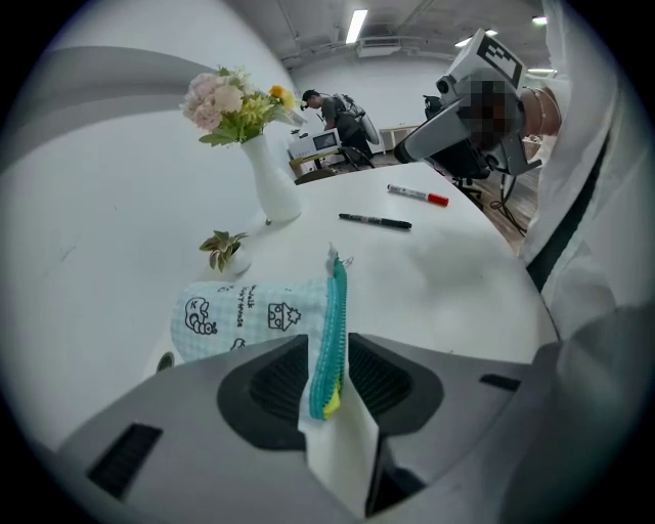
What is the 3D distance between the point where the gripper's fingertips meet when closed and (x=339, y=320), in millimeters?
16

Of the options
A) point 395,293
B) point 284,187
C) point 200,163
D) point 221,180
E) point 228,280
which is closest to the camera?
point 395,293

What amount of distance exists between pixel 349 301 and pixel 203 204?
671mm

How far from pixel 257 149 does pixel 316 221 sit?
0.199m

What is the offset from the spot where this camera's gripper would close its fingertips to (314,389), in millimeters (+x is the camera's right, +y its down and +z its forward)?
(-18, 36, -21)

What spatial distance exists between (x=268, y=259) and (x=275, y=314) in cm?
16.6

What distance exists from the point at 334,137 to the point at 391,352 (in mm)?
2036

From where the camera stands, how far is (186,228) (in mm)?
414

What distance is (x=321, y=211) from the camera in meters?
0.351

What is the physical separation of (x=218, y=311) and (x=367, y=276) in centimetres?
16.5

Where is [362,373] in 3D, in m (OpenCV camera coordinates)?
(0.021, 0.069, 0.081)

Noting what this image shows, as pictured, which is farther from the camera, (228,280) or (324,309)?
(228,280)

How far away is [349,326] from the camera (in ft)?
0.473

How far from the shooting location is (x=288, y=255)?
263 mm

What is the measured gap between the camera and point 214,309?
4.90 inches

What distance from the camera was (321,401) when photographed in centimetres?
8.7

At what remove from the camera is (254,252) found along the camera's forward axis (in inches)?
12.26

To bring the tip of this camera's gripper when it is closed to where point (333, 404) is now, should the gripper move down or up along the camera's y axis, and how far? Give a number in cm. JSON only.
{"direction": "down", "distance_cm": 4.9}

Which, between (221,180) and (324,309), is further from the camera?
(221,180)

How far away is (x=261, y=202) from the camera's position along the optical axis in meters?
0.324

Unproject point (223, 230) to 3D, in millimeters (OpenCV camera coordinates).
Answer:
(-455, -132, 589)

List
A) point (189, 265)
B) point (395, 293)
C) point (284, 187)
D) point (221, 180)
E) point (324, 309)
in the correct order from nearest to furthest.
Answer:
point (324, 309)
point (395, 293)
point (284, 187)
point (189, 265)
point (221, 180)

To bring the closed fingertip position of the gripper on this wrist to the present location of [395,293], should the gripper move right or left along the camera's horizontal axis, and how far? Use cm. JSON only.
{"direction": "right", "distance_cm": 6.3}

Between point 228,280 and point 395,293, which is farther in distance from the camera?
point 228,280

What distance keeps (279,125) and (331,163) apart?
2033mm

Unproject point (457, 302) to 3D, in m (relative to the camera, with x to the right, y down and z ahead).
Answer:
(0.128, 0.041, 0.124)

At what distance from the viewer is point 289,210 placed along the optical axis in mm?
346
